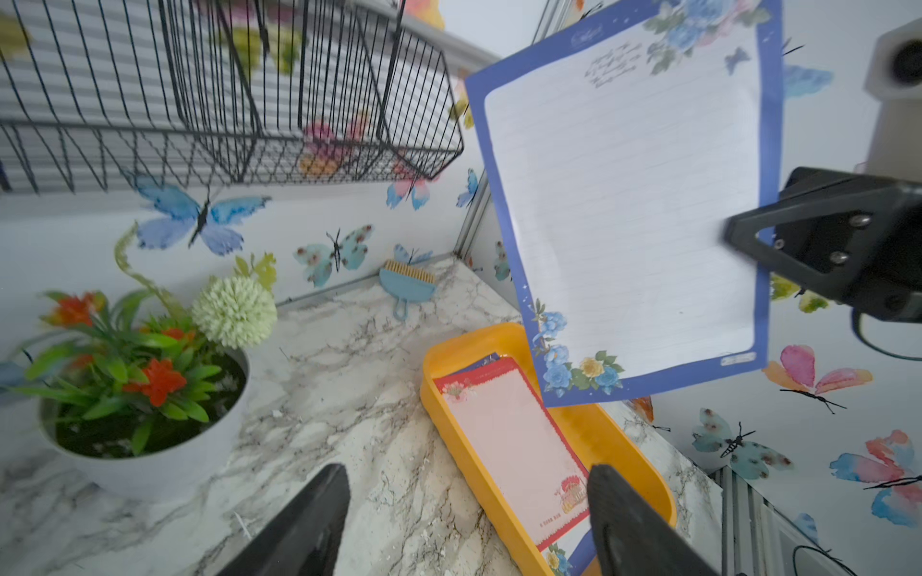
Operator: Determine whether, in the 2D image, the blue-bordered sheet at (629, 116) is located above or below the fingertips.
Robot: In the 2D image, the blue-bordered sheet at (629, 116) is above the fingertips.
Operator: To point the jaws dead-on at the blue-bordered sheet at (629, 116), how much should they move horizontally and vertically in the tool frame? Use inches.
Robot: 3.9 inches to the right and 3.5 inches up.
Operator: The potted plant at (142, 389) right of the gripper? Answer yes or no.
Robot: No
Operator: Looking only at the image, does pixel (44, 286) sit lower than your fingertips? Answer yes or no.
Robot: No.
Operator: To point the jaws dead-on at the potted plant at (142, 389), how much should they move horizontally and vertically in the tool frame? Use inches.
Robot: It's 8.7 inches to the left and 2.6 inches down in the gripper's frame.
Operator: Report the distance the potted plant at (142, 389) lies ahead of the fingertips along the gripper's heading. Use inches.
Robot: About 4.2 inches along the axis.
